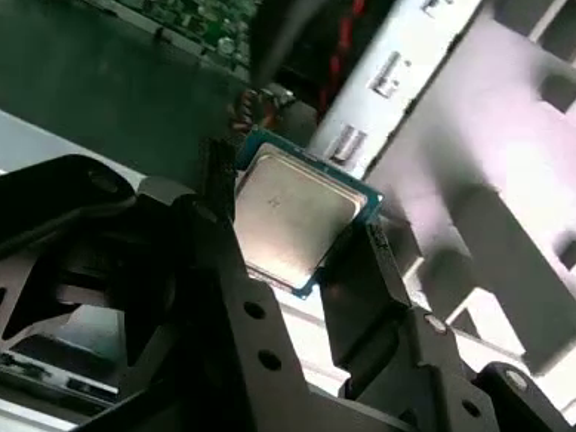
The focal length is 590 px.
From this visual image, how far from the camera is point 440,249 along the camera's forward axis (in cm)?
38.3

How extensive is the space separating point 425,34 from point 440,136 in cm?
20.4

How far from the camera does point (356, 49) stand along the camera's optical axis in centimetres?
15.8

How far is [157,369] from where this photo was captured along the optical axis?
3.66 inches

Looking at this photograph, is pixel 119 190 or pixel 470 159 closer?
pixel 119 190

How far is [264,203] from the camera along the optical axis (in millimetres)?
145

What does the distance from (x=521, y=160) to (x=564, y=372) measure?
14.7 cm

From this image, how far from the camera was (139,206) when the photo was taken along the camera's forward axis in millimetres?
113

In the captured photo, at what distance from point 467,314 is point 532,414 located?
0.30m

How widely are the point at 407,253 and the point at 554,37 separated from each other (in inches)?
5.24

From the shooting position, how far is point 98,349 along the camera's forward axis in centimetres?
21.2

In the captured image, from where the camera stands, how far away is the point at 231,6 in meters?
0.29

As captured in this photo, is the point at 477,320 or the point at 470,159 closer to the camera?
the point at 470,159

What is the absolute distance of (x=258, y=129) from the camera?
0.452 ft

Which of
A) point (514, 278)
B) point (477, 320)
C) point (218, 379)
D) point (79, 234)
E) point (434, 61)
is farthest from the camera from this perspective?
point (477, 320)

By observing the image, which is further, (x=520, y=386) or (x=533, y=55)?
(x=533, y=55)

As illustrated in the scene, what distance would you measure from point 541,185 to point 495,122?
54 mm

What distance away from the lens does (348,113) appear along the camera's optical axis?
0.16m

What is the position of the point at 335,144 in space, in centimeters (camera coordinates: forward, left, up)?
(16.2, -1.3, 1.9)

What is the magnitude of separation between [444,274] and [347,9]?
0.837ft

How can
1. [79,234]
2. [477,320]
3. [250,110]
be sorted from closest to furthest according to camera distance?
[79,234] → [250,110] → [477,320]

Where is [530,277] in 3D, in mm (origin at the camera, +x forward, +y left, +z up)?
(293, -118, -30)

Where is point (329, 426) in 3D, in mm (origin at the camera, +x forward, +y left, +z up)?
(81, -6, -30)
